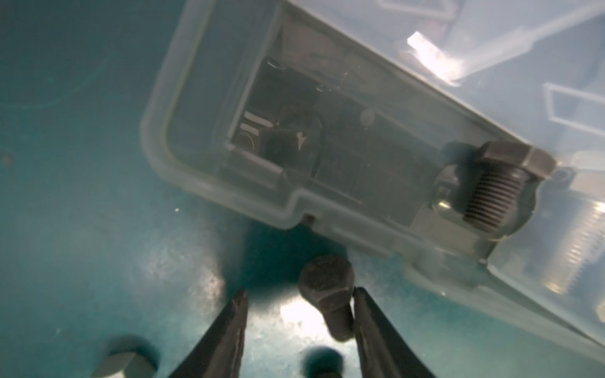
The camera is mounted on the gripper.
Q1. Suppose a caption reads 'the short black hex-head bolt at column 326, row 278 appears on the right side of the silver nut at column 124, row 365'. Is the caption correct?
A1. Yes

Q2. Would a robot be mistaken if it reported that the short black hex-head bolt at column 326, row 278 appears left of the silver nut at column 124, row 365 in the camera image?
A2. Yes

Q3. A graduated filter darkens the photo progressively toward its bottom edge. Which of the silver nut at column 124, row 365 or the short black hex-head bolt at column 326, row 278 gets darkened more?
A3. The silver nut

